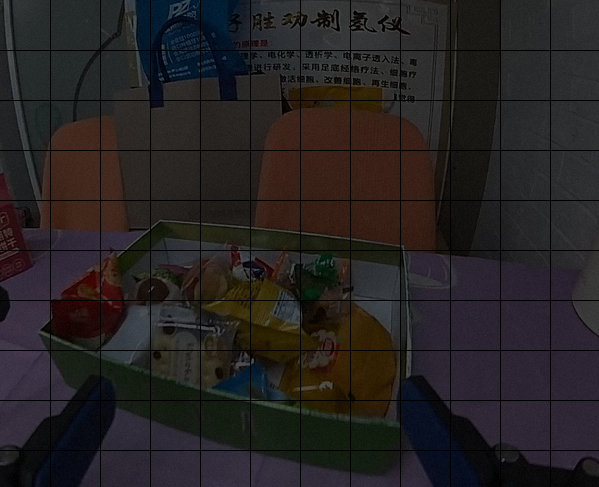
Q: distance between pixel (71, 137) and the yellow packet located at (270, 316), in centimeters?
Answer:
97.8 centimeters.
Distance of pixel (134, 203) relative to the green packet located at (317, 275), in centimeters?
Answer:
73.8 centimeters.
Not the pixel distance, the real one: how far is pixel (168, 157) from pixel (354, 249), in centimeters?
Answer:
62.5 centimeters.
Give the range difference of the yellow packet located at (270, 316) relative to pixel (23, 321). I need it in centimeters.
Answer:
-6.6 centimeters.
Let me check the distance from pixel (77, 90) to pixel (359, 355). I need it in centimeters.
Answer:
132.6 centimeters.
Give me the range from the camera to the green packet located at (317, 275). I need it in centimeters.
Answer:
29.6 centimeters.
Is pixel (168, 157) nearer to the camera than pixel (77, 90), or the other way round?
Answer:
Pixel (168, 157).
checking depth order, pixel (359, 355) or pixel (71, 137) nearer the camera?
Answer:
Pixel (359, 355).
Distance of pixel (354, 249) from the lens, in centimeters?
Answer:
36.0 centimeters.
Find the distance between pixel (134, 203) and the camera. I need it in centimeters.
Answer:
86.8 centimeters.
